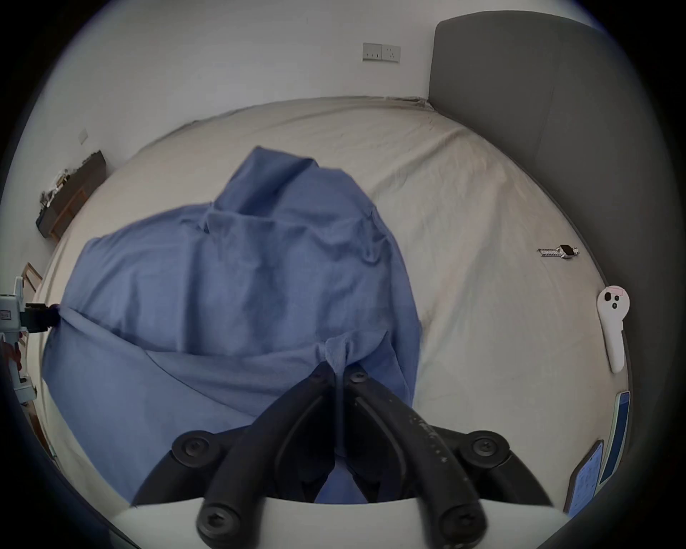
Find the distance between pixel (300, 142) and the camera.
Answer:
The distance from the camera to pixel (300, 142) is 33.4 cm.
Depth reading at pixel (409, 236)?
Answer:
Pixel (409, 236) appears at a camera distance of 18.7 cm.
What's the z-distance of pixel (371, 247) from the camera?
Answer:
Pixel (371, 247) appears at a camera distance of 17.0 cm.
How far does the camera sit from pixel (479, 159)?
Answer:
As far as I can tell, pixel (479, 159) is 32.2 cm from the camera.
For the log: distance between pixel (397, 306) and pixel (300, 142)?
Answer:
A string stretched from pixel (397, 306) to pixel (300, 142) would measure 36.2 cm.
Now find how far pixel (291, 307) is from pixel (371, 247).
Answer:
Taking depth into account, pixel (371, 247) and pixel (291, 307) are 8.2 cm apart.
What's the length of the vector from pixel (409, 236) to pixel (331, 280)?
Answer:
The distance from pixel (409, 236) to pixel (331, 280) is 9.0 cm.
